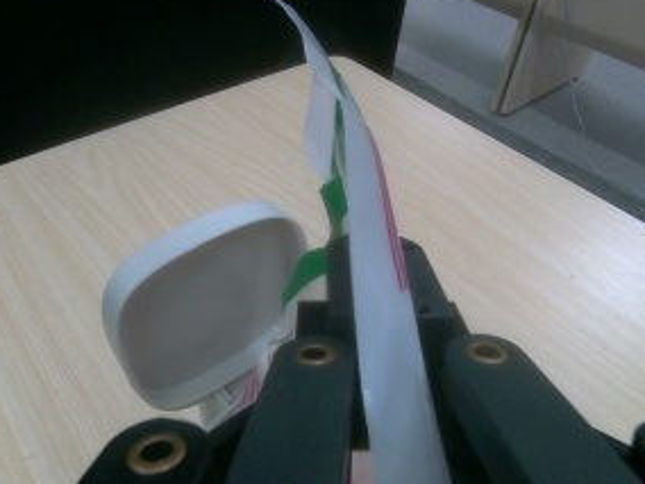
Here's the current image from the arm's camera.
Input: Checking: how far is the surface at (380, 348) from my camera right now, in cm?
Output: 7.6
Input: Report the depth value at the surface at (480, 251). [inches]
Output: 16.1
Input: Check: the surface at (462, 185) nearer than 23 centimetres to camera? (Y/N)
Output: N
